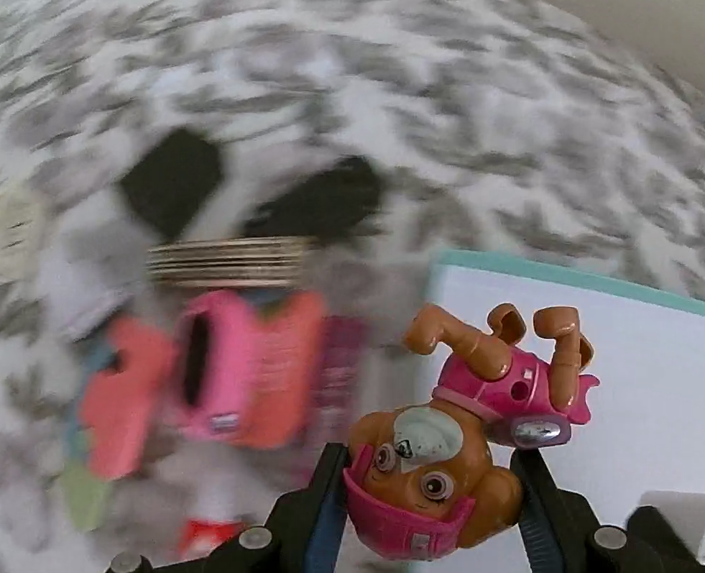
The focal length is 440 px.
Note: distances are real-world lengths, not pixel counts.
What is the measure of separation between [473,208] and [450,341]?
151mm

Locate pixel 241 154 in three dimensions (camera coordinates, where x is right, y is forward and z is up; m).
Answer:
(-0.064, 0.237, 0.074)

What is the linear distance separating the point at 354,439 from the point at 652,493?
0.436 ft

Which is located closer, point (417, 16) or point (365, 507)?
point (365, 507)

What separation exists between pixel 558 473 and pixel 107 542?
0.22m

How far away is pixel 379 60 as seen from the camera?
25.6cm

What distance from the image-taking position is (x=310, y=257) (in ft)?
0.71

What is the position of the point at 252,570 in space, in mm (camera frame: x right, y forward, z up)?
(-20, 67, -50)

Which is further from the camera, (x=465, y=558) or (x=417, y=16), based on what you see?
(x=417, y=16)

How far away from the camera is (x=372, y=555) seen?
0.556 feet

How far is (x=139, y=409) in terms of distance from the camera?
170mm

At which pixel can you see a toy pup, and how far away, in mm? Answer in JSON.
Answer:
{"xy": [451, 446], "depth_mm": 91}

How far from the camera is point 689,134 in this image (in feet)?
0.95

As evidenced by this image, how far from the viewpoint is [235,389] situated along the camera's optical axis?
0.502 ft

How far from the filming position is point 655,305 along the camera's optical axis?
0.21 meters

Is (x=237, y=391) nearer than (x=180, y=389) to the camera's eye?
Yes

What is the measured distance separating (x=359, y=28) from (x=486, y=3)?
12.5 centimetres

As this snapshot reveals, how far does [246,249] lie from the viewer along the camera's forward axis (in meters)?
0.18
